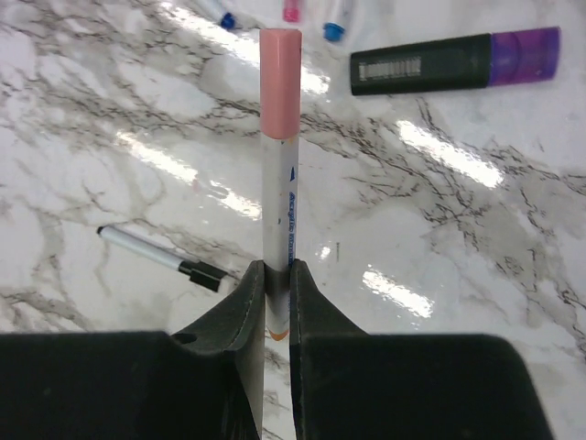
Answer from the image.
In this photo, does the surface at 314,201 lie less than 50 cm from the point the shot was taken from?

yes

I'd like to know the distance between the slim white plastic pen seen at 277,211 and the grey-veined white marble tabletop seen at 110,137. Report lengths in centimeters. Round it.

19 cm

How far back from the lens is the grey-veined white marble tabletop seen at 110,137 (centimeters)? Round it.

26 cm

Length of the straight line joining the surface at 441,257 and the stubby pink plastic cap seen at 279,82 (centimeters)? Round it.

17 cm

